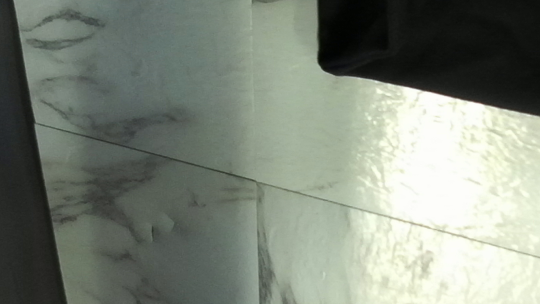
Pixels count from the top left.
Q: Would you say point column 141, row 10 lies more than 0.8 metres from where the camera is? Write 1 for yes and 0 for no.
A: 0
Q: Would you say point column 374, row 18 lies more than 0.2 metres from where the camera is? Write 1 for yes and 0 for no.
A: 1
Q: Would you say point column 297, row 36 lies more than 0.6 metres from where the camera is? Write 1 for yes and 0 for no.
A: 0
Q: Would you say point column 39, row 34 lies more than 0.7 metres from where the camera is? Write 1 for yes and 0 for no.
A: 0
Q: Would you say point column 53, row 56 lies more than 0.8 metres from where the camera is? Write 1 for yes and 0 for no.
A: 0
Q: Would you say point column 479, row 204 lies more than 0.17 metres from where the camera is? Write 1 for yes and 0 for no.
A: 1
